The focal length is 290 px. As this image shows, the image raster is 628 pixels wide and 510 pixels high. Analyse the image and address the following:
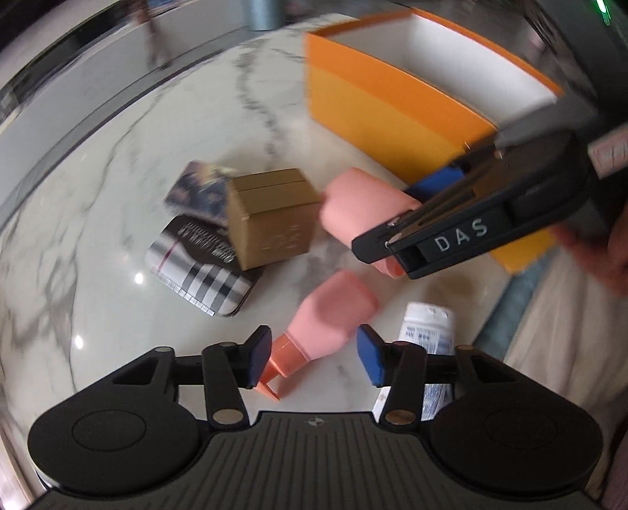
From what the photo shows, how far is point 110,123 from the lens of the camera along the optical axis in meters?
0.35

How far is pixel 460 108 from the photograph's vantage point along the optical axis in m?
0.16

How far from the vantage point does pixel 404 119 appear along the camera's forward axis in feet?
0.70

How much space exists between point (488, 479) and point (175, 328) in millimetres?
248

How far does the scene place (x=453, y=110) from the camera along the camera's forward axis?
170 mm

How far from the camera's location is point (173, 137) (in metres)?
0.33

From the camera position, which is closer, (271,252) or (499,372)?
(499,372)

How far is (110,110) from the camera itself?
3.379 feet

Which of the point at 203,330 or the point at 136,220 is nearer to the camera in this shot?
the point at 203,330

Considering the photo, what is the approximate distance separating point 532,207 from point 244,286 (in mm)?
198

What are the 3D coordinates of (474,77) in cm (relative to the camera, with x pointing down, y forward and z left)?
(-26.0, 29.4, -21.2)

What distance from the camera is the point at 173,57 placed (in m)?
1.16

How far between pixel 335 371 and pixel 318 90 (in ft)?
0.86

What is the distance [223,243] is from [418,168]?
0.18m

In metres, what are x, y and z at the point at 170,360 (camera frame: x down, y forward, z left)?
(0.028, 0.081, 0.046)

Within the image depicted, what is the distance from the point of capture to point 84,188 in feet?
0.98

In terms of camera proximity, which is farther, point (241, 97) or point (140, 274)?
point (241, 97)

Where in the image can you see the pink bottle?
(328, 322)
